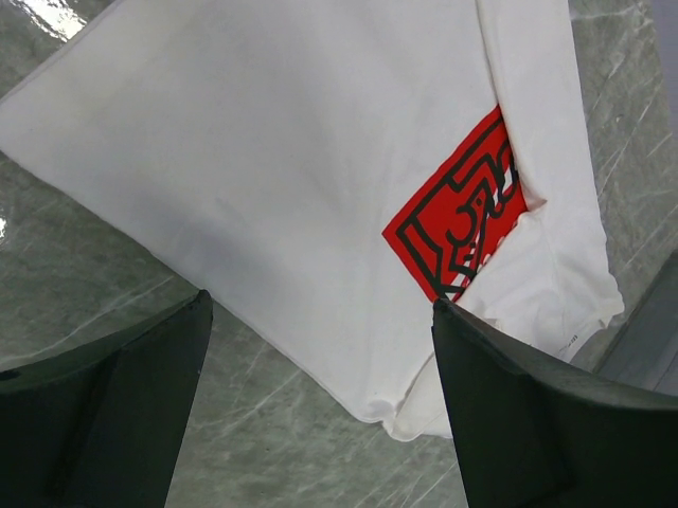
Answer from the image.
* **more distant: pixel 335,149 or pixel 643,316:** pixel 643,316
* **pixel 356,241 depth (from camera) (cm):** 32.0
* **pixel 141,78 camera depth (cm):** 21.3
